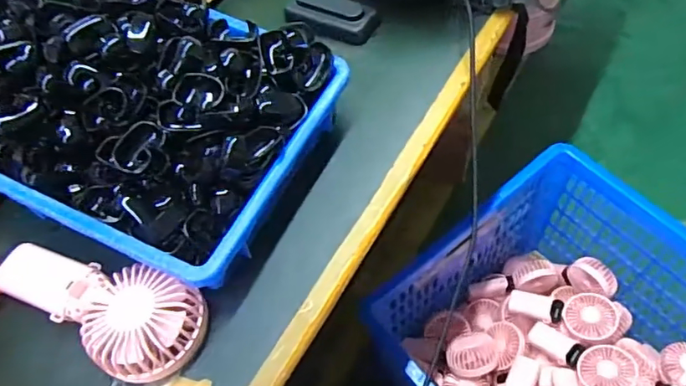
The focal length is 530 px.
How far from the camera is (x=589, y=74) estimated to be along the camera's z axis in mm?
1555

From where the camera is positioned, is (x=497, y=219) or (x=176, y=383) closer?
(x=176, y=383)

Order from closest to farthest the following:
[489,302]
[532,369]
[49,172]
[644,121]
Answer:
[49,172]
[532,369]
[489,302]
[644,121]

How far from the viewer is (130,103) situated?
450 millimetres

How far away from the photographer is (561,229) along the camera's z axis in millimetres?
1021

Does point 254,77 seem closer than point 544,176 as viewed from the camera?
Yes

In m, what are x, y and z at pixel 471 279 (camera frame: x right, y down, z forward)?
(0.261, 0.174, 1.051)

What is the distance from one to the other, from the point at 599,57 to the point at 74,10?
148.8 centimetres

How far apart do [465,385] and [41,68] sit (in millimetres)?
777

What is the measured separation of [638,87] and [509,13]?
113.3 cm

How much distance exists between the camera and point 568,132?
1581 millimetres

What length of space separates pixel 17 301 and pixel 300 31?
0.34 m

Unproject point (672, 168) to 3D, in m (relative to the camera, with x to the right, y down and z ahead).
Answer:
(0.946, -0.069, 1.468)

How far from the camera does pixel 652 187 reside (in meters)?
1.50

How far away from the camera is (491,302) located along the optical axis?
1040 millimetres

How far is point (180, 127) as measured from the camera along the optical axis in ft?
1.46

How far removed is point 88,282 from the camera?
0.43 metres

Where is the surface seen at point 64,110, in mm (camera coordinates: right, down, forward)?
(-232, -69, 454)

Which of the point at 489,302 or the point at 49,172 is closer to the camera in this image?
the point at 49,172

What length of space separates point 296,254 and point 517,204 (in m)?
0.55

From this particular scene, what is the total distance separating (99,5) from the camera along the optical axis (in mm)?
486

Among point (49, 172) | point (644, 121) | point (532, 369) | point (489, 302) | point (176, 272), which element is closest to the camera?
point (176, 272)

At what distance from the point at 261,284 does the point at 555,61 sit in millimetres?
1403
